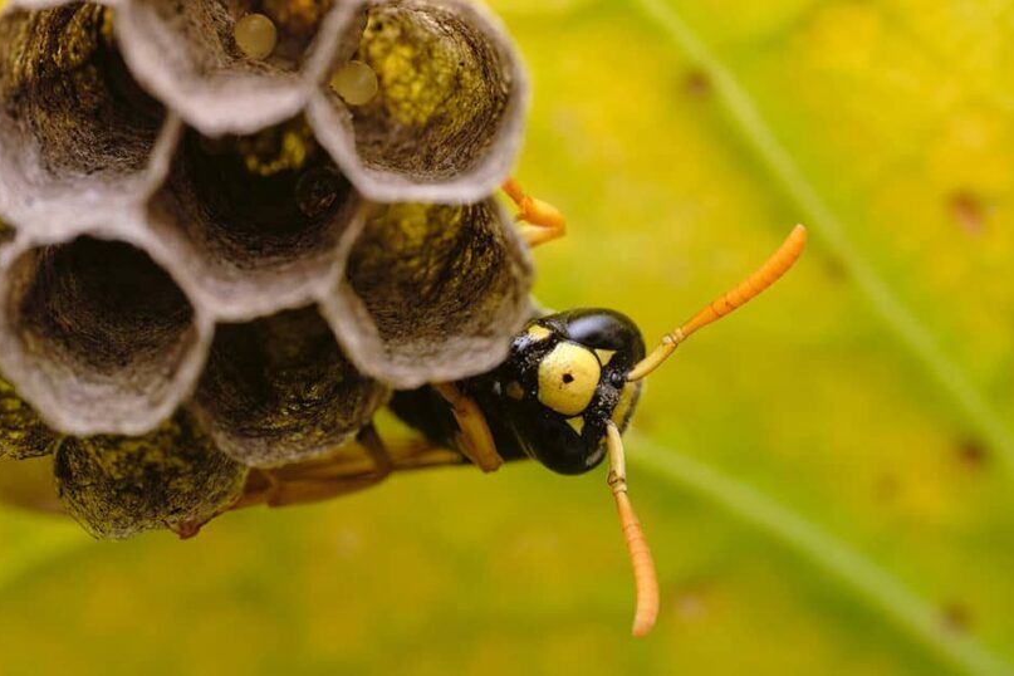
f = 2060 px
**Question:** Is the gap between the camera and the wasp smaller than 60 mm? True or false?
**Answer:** true

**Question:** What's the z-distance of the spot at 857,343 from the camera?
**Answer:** around 58 mm

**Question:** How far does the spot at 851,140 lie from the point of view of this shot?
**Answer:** around 56 mm

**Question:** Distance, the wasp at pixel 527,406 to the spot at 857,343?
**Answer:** around 15 mm

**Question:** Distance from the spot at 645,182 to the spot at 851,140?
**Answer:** around 6 mm

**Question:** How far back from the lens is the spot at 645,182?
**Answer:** around 57 mm

